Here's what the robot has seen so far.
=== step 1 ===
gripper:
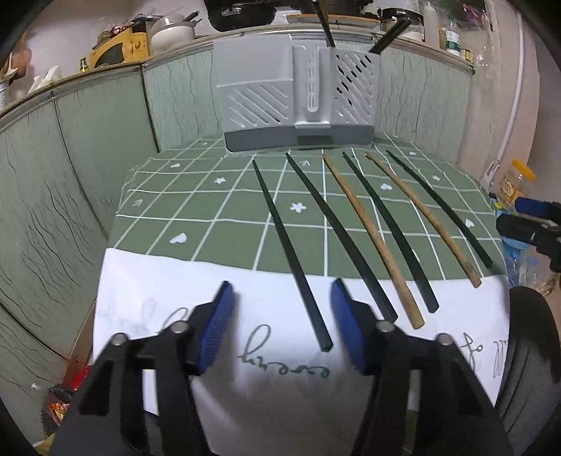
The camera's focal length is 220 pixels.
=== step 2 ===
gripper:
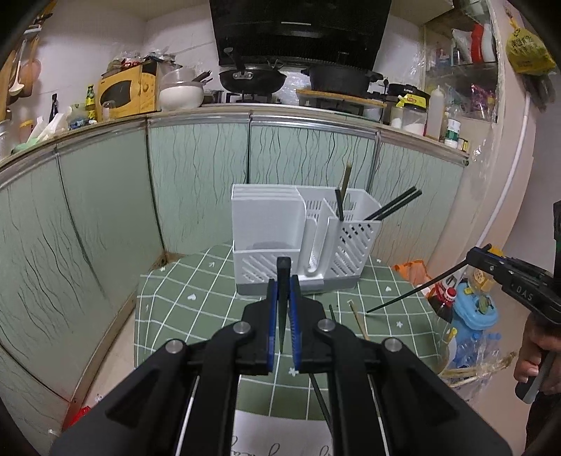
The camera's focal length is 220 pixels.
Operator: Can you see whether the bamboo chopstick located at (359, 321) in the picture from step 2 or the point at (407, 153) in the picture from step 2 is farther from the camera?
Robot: As for the bamboo chopstick located at (359, 321) in the picture from step 2 and the point at (407, 153) in the picture from step 2, the farther away is the point at (407, 153) in the picture from step 2.
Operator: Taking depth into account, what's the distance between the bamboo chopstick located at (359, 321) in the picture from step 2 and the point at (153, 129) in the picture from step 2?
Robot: Measured in 3D, the distance from the bamboo chopstick located at (359, 321) in the picture from step 2 to the point at (153, 129) in the picture from step 2 is 37.2 inches.
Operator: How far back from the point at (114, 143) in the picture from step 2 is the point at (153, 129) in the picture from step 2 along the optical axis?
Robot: Relative to the point at (114, 143) in the picture from step 2, the point at (153, 129) in the picture from step 2 is further back by 6.0 inches.
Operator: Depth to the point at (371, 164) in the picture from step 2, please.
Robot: The range from the camera to the point at (371, 164) in the picture from step 2 is 27.4 inches.
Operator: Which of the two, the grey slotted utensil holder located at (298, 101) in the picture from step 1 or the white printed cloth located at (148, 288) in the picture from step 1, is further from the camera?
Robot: Of the grey slotted utensil holder located at (298, 101) in the picture from step 1 and the white printed cloth located at (148, 288) in the picture from step 1, the one farther from the camera is the grey slotted utensil holder.
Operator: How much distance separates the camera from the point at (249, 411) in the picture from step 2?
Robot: The point at (249, 411) in the picture from step 2 lies at roughly 8.1 inches from the camera.
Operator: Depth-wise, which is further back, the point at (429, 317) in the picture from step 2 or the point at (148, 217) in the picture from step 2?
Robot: Measured from the camera, the farther of the point at (429, 317) in the picture from step 2 and the point at (148, 217) in the picture from step 2 is the point at (148, 217) in the picture from step 2.
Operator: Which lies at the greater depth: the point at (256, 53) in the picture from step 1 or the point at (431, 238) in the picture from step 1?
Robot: When the point at (256, 53) in the picture from step 1 and the point at (431, 238) in the picture from step 1 are compared by camera distance, the farther is the point at (256, 53) in the picture from step 1.
